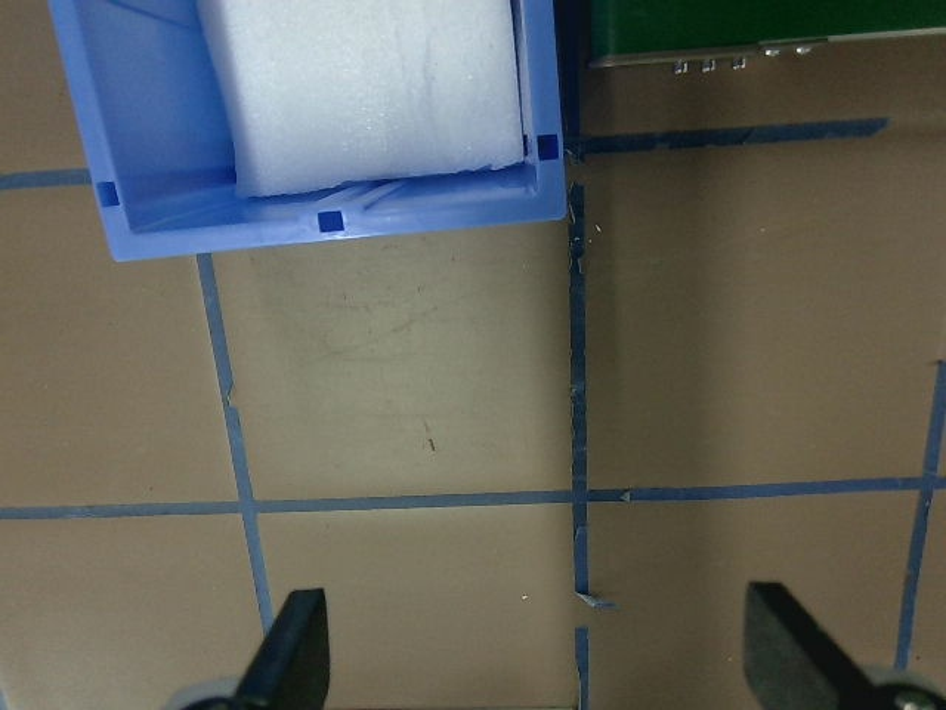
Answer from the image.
How far must you still advance to be level with the white foam? Give it in meters. Digits only. Answer: 0.24
Tell me the sideways distance I'd have to cover to line up with the white foam. Give it in meters. Digits only. Positive means left. Answer: +0.09
